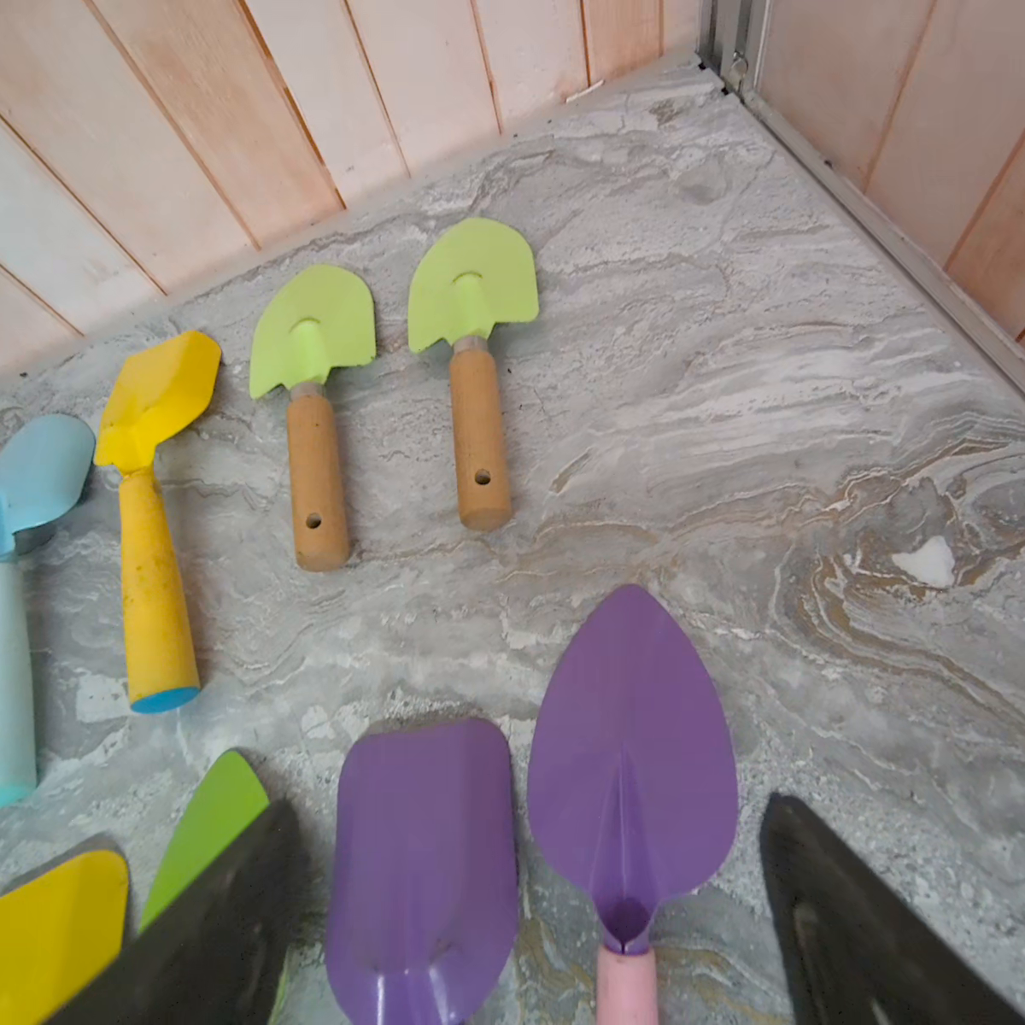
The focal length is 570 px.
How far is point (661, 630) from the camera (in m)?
0.221
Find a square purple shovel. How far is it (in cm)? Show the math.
Pixel: (423, 852)
Edges: (333, 871), (517, 871)
Size in pixels = 517 - 333 = 184 px
Actual size: about 6.9 cm
Depth = focal length * actual size / size in pixels = 570 * 6.9 / 184 = 21.4 cm
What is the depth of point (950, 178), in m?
0.290
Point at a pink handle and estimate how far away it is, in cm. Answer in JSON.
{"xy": [628, 992], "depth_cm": 17.6}
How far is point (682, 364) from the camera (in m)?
0.280
